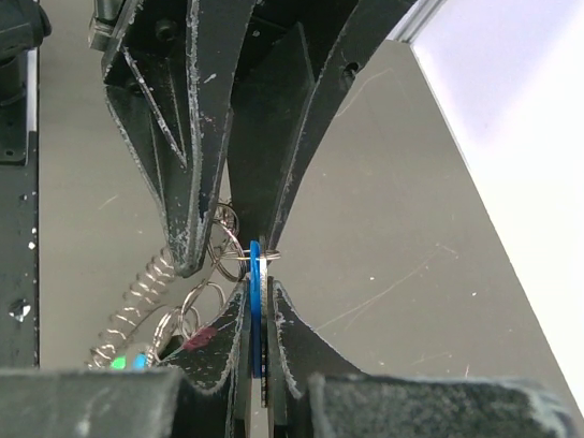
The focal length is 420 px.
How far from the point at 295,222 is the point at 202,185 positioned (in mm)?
436

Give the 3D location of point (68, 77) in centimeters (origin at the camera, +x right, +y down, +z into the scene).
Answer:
(-28.4, -17.9, 52.1)

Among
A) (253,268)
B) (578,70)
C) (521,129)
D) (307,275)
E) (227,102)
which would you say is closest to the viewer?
(227,102)

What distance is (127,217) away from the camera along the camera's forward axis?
1.535ft

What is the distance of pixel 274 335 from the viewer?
95mm

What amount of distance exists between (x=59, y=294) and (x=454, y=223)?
1.946ft

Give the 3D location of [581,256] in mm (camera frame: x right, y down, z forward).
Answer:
(445, 57, 661)

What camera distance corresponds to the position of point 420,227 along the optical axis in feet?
2.205

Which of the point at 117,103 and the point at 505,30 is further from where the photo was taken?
the point at 505,30

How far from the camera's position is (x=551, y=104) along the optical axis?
701 millimetres

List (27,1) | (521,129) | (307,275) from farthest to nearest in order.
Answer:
(521,129) > (307,275) > (27,1)

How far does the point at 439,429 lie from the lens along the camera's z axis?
0.031 meters

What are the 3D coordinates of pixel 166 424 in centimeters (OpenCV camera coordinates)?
(-1.0, 1.6, 3.2)

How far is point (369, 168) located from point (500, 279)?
283 millimetres

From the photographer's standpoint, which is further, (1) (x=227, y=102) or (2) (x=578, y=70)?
(2) (x=578, y=70)

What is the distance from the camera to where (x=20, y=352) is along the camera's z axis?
360 millimetres

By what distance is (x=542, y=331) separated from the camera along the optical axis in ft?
2.241

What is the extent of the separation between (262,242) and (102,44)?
9.4cm

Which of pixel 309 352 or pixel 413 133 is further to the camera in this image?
pixel 413 133

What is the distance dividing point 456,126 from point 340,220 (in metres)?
0.409

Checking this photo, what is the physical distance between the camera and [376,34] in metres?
0.140

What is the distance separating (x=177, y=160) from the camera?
0.144 m
